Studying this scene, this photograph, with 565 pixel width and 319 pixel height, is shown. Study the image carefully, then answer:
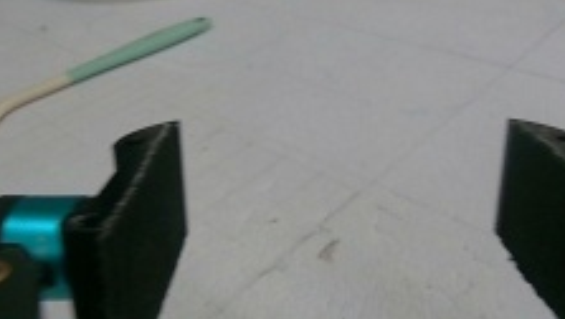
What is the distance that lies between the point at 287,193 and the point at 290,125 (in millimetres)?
50

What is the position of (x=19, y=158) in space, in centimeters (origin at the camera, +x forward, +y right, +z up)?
(24.5, -11.7, 0.1)

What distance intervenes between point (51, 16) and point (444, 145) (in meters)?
0.323

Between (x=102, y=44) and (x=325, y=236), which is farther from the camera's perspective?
(x=102, y=44)

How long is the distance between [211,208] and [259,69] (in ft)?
0.393

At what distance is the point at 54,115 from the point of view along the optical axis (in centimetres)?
27.9

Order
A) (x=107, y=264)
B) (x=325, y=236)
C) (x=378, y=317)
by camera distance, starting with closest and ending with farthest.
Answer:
(x=107, y=264), (x=378, y=317), (x=325, y=236)

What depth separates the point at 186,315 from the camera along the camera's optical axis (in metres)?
0.164

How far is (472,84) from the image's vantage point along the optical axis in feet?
0.877

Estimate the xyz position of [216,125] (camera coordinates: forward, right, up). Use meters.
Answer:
(0.255, -0.030, 0.016)

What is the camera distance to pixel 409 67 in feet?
0.954

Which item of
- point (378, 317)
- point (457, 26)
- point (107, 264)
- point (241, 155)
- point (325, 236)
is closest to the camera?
point (107, 264)

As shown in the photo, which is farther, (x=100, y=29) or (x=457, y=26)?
(x=100, y=29)

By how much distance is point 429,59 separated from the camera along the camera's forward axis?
0.297m

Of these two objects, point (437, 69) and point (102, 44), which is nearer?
point (437, 69)

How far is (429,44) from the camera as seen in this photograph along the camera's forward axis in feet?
1.024

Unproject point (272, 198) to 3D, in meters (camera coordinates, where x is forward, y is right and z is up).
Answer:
(0.206, -0.004, -0.014)

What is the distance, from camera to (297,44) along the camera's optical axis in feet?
1.074

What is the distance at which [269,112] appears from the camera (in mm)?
261

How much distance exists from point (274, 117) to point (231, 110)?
0.023 meters

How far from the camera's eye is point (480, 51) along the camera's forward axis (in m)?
0.300

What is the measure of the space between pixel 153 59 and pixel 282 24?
8.8 cm

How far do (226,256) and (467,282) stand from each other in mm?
76
